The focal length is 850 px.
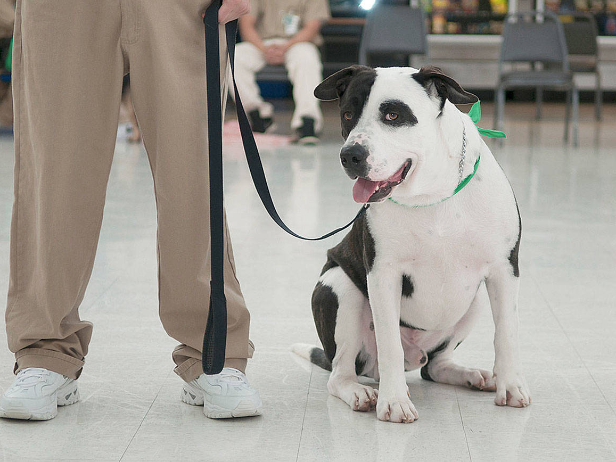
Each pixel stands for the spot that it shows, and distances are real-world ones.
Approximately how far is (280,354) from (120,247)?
54.5 inches

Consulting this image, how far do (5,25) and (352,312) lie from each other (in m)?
6.22

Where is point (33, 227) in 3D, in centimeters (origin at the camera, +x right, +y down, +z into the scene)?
(-57, -1, 177)

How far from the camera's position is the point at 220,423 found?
1.77 m

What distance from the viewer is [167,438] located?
5.52 feet

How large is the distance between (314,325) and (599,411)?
0.90 meters

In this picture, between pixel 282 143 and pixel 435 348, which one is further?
pixel 282 143

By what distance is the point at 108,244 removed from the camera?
3.46 m

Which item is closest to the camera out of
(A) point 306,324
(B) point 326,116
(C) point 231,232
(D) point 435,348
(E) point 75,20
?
(E) point 75,20

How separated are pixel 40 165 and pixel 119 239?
187 centimetres

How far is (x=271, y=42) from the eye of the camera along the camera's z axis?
7141 millimetres

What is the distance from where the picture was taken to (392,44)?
7646mm

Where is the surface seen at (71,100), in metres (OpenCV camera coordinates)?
(-0.47, -0.26, 1.69)

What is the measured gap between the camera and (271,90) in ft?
36.9

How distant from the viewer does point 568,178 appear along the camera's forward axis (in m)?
5.41

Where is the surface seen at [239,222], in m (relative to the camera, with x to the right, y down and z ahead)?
(-0.32, -0.04, 3.93)

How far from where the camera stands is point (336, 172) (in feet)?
18.0

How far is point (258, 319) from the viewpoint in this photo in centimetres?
254

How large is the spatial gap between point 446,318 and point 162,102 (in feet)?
2.54

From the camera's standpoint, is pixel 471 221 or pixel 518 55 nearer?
pixel 471 221

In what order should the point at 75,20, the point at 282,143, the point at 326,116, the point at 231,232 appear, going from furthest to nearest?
1. the point at 326,116
2. the point at 282,143
3. the point at 231,232
4. the point at 75,20

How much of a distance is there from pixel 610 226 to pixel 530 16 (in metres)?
7.28
